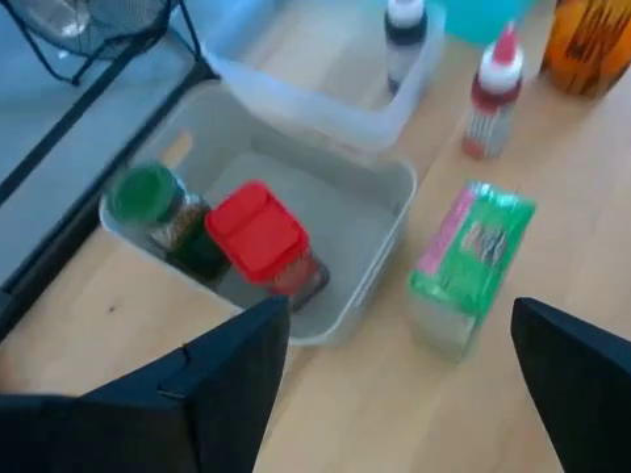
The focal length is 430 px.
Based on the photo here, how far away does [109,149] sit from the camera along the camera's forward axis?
1588 millimetres

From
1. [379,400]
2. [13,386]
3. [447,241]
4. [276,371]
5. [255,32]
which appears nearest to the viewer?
[276,371]

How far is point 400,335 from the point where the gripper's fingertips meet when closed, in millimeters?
217

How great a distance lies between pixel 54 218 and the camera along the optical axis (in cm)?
151.5

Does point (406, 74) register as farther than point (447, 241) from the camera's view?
Yes

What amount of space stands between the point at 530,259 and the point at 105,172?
37.7cm

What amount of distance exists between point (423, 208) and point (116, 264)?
0.889 ft

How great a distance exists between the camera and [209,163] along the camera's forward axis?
1.261ft

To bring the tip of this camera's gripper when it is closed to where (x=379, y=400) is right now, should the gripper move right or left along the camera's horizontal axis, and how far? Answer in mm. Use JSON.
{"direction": "right", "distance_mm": 24}

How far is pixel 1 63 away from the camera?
189.1cm

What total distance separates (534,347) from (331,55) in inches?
15.89

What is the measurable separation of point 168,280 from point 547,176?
329 millimetres

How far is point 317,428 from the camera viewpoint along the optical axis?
301mm

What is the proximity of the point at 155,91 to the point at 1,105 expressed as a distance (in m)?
0.639

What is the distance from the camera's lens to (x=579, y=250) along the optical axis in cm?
30.8

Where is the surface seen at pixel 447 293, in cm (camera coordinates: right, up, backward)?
(6.3, -2.7, -19.7)

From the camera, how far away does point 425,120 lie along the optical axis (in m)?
0.382

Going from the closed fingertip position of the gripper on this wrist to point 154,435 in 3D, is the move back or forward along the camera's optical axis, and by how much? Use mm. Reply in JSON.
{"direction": "back", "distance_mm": 54}

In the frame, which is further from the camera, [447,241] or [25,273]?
[25,273]

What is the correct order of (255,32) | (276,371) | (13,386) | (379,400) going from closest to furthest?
(276,371)
(379,400)
(13,386)
(255,32)

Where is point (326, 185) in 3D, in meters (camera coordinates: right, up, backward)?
(0.011, 0.044, -0.372)

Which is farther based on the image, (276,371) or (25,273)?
(25,273)

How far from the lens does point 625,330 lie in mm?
279

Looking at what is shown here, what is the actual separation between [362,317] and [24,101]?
1948 millimetres

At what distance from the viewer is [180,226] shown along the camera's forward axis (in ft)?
0.934

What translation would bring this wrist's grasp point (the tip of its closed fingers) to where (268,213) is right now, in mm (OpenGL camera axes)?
(-51, 35, -169)

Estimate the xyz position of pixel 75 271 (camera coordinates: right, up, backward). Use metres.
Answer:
(-0.209, -0.031, -0.395)
